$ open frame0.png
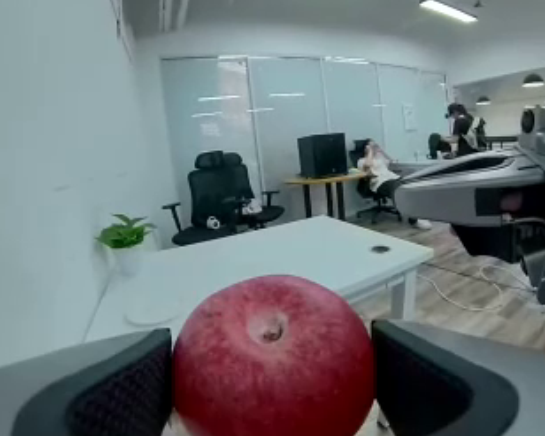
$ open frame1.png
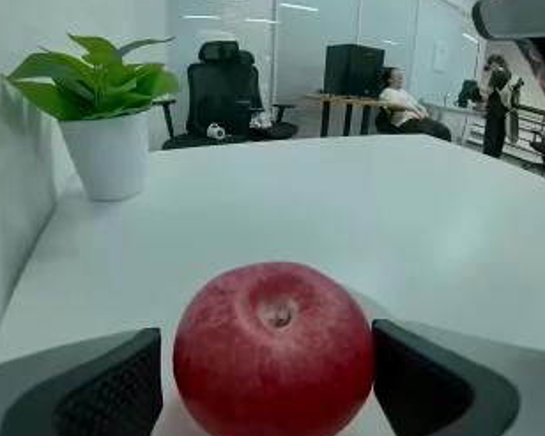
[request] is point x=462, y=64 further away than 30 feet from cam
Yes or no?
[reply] no
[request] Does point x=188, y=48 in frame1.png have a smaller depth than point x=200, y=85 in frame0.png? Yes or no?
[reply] yes
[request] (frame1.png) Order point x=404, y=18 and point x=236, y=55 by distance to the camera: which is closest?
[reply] point x=236, y=55
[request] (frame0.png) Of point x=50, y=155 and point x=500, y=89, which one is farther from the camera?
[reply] point x=500, y=89
